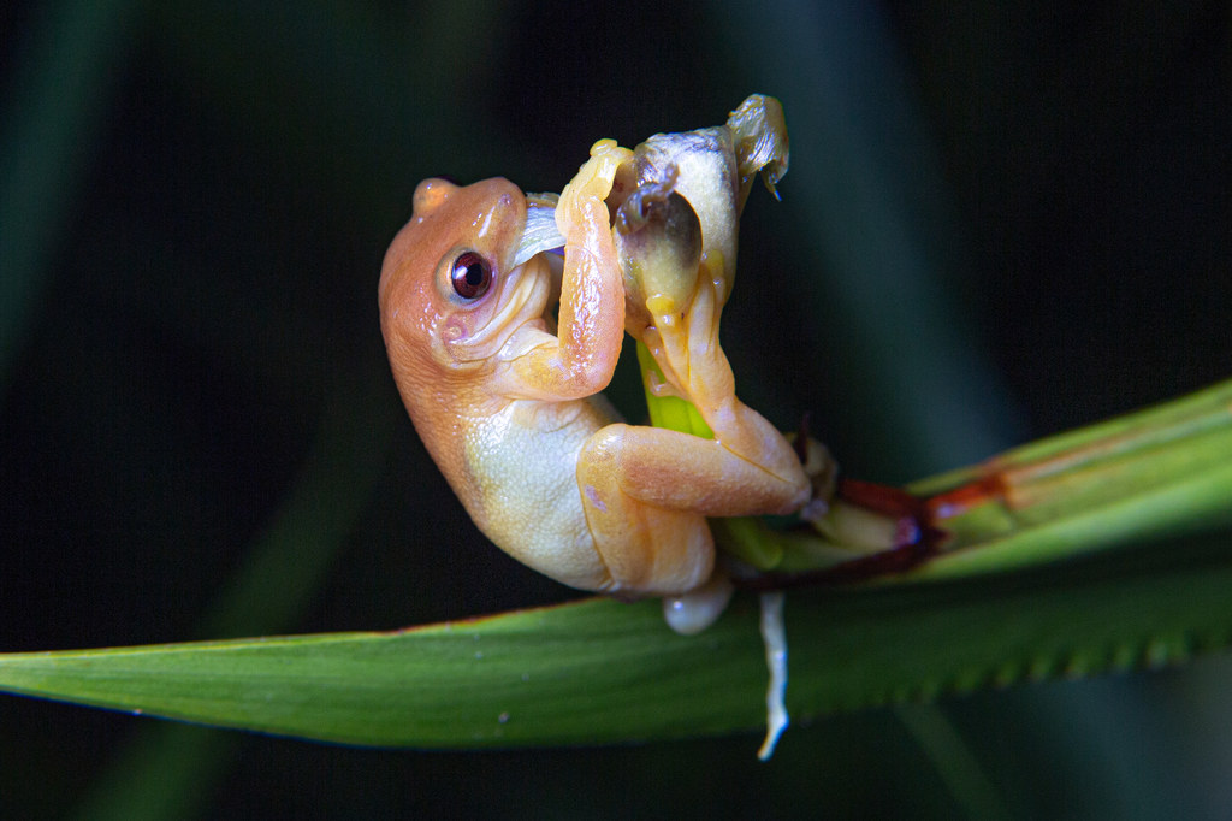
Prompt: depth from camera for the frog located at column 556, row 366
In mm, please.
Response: approx. 57 millimeters

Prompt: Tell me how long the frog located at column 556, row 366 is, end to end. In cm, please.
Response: approx. 2.5 centimeters

